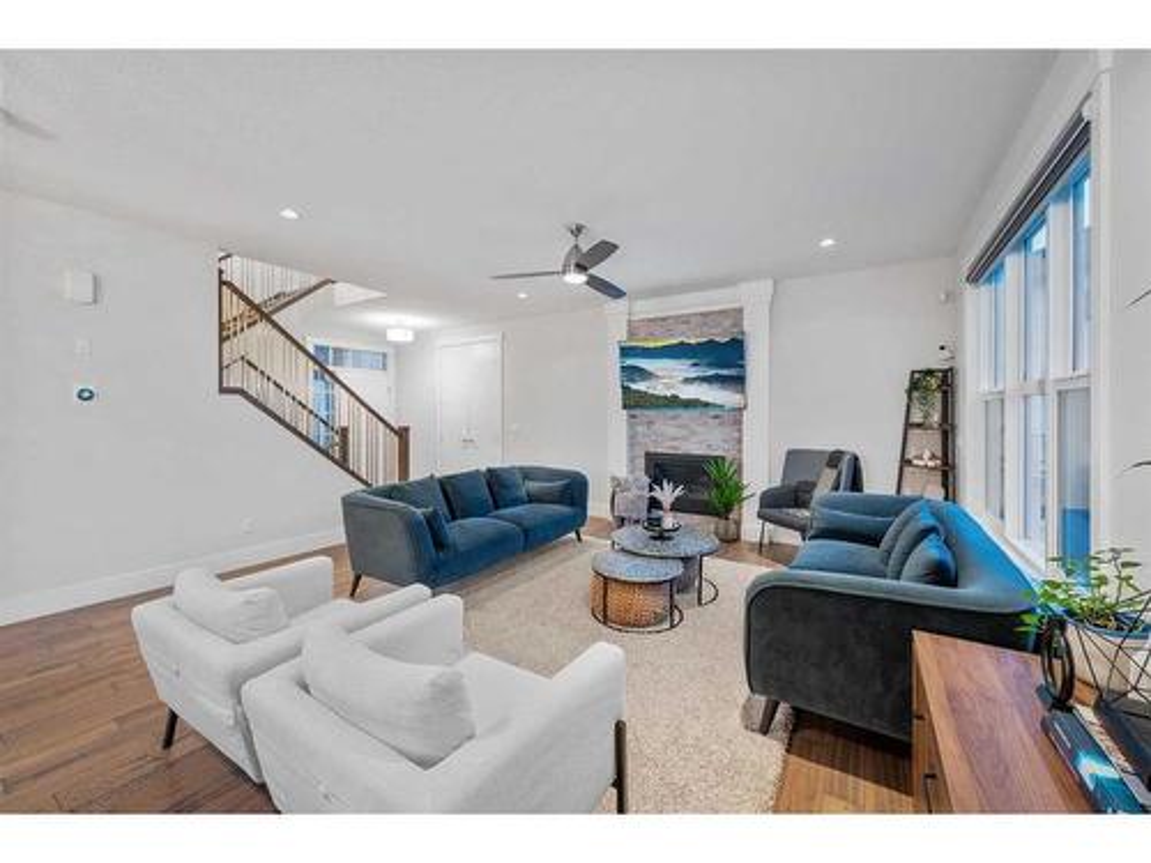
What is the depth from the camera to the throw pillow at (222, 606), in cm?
156.5
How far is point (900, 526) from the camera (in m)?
2.52
